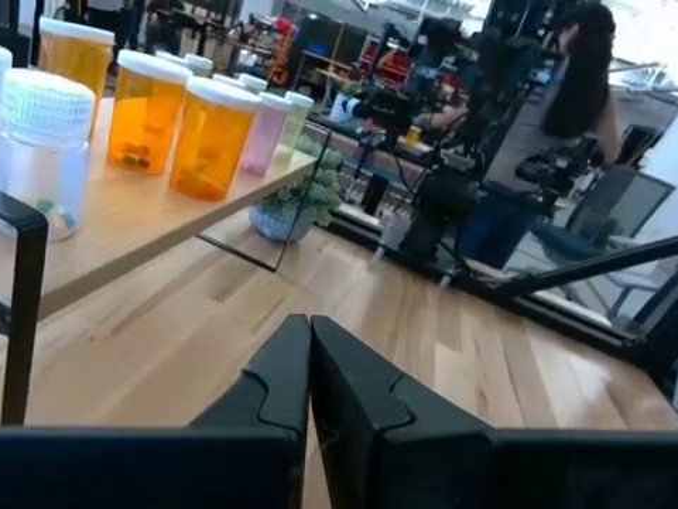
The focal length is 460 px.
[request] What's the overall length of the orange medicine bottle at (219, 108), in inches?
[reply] 2.7
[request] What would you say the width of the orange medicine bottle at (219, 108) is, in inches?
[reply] 1.5
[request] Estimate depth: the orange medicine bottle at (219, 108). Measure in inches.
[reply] 10.2
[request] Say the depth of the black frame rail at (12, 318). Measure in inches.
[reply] 5.9
